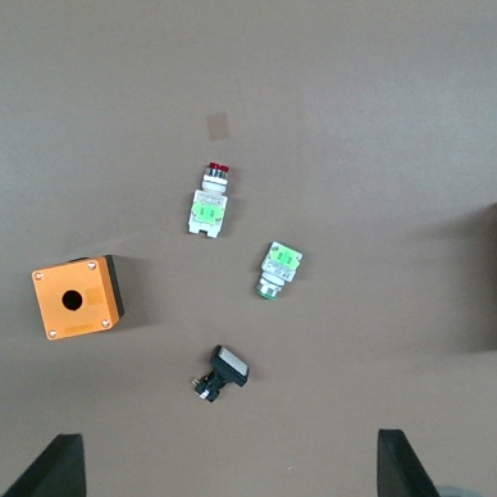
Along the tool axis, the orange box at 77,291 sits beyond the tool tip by 36.6 cm.
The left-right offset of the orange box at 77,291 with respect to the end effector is 19.1 cm to the left.
